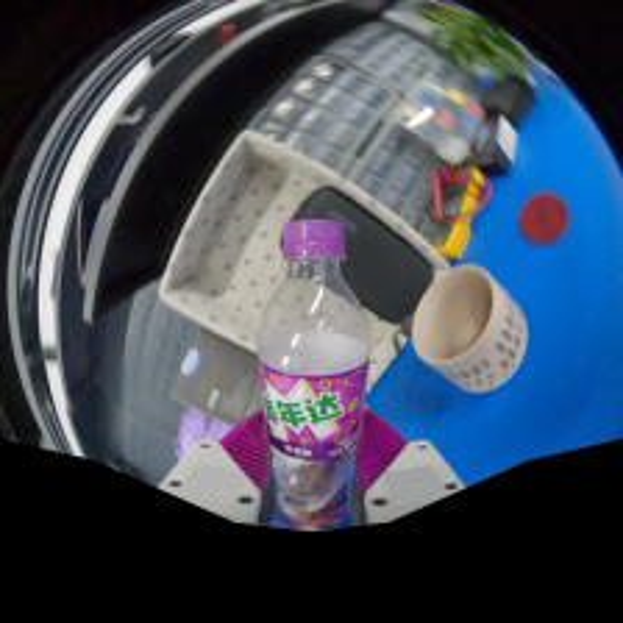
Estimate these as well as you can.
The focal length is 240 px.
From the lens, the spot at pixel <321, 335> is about 96mm away.
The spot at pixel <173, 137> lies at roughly 218mm from the camera.
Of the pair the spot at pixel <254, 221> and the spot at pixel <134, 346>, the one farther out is the spot at pixel <134, 346>.
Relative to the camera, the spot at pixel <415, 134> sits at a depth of 294mm.
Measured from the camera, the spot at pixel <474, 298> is 195mm away.
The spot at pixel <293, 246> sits 102mm from the camera.
